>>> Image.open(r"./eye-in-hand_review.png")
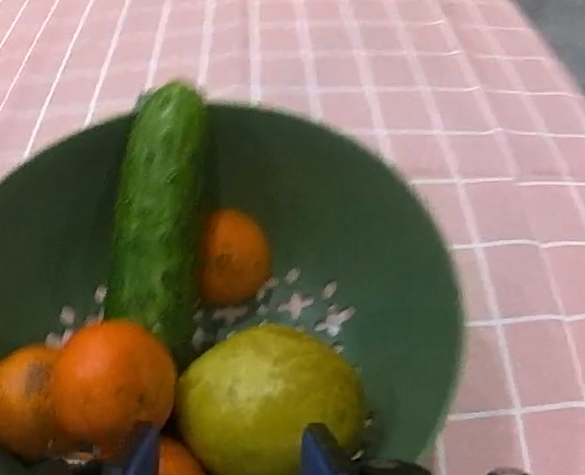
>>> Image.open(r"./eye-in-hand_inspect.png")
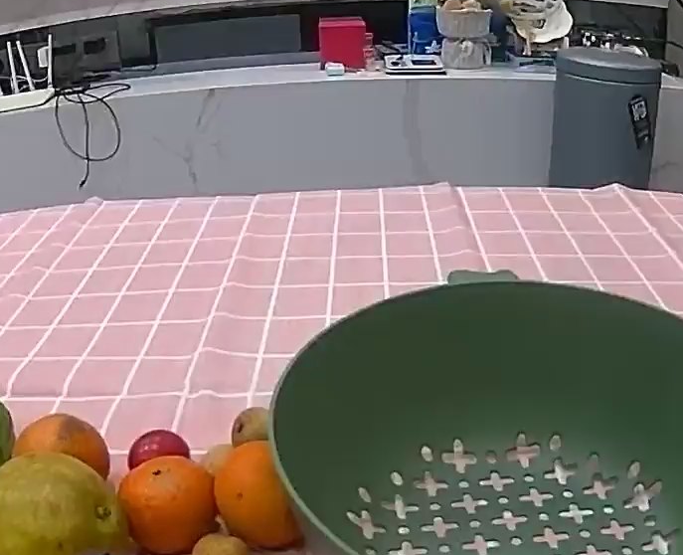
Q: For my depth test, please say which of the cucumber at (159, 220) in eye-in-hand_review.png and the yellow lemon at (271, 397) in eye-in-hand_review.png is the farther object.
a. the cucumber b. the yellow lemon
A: a.
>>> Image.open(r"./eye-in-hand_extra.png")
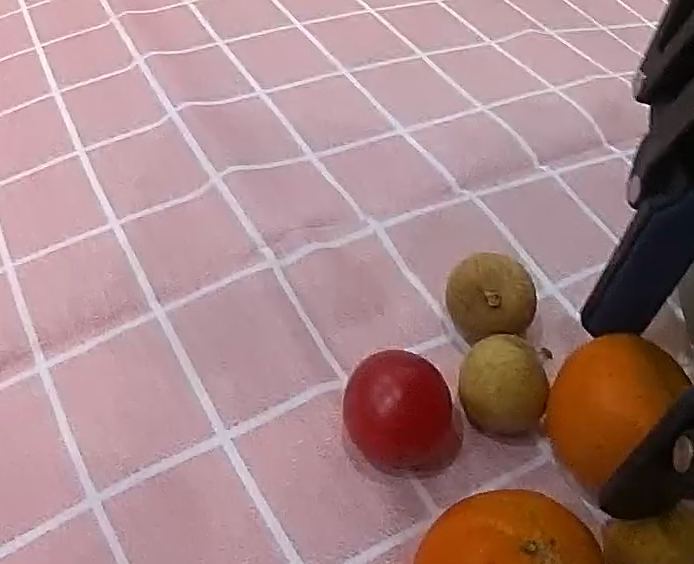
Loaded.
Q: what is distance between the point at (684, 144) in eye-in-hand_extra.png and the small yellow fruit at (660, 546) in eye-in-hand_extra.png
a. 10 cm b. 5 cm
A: a.
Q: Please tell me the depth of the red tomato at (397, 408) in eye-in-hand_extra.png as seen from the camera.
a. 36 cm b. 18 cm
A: b.
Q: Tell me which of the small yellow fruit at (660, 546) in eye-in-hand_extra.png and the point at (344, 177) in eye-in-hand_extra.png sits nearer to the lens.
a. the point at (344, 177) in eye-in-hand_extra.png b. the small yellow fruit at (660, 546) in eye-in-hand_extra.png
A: b.
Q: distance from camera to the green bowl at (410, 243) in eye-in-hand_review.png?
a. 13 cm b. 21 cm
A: b.
